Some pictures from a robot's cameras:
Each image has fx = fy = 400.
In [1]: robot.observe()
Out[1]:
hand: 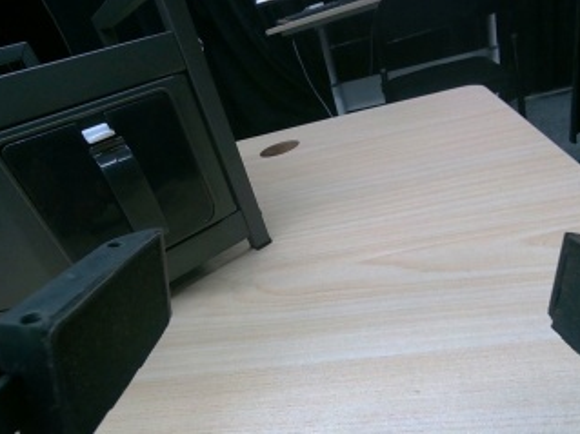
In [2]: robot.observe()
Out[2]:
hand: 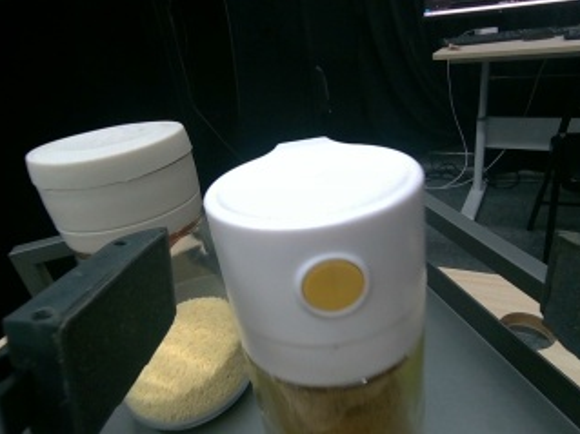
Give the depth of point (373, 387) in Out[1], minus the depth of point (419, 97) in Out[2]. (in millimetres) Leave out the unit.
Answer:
-1861
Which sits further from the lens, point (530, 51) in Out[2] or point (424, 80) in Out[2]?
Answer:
point (424, 80) in Out[2]
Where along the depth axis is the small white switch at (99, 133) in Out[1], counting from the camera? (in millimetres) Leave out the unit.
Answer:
312
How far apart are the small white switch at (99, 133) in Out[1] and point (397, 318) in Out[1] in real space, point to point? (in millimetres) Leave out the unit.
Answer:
262
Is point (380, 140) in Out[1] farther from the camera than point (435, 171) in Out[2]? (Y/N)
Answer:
N
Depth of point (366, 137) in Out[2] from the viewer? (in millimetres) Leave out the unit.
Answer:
2271
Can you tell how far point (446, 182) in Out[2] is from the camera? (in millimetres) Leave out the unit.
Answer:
2108
